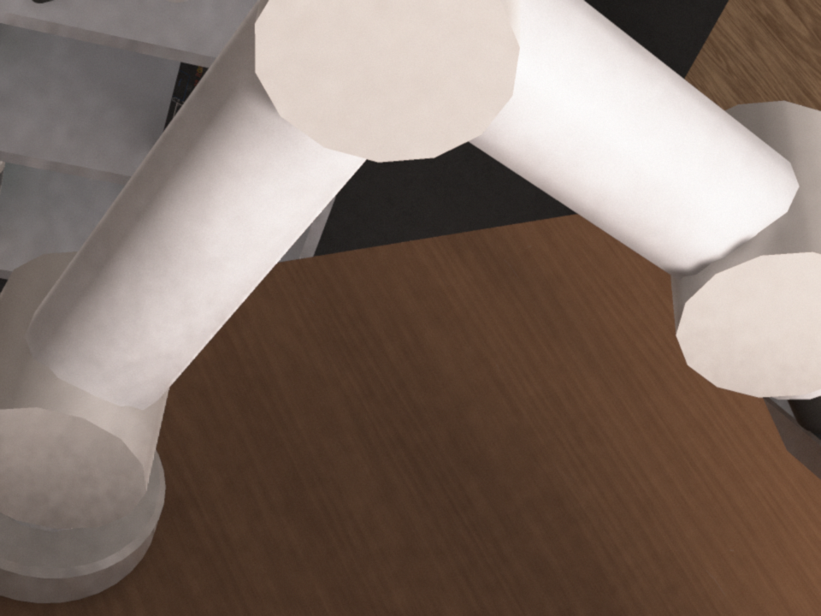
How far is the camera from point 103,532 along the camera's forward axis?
2.816 ft

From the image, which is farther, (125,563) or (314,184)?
(125,563)

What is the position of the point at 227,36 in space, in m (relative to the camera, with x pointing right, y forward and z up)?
(-0.212, 1.729, 0.314)

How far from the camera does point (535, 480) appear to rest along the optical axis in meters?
1.030

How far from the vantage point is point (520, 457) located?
3.412 feet

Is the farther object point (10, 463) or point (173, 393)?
point (173, 393)

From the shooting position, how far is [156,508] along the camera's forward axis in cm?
88.1

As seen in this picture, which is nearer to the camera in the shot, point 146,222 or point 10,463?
point 146,222

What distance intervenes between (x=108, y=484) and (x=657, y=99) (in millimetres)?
348

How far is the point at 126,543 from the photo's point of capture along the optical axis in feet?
2.815

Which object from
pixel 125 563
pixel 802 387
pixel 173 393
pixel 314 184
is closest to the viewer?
pixel 314 184

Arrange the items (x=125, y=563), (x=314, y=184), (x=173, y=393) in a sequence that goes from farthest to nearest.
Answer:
(x=173, y=393) > (x=125, y=563) > (x=314, y=184)

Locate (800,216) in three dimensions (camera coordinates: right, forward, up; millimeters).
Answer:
(184, 707, 43)

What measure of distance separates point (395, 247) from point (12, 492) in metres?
0.425

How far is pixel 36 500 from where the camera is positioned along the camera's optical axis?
0.798m

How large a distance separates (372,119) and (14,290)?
30.3cm

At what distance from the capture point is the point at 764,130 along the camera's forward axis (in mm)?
753

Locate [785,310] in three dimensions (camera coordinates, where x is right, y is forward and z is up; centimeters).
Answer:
(18.0, 71.8, -0.1)

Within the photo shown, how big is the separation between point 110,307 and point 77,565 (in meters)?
0.193

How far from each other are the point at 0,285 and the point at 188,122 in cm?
135.2

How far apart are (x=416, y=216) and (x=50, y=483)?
151.8cm

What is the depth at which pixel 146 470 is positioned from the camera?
0.784 metres

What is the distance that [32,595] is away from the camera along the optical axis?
0.845 m
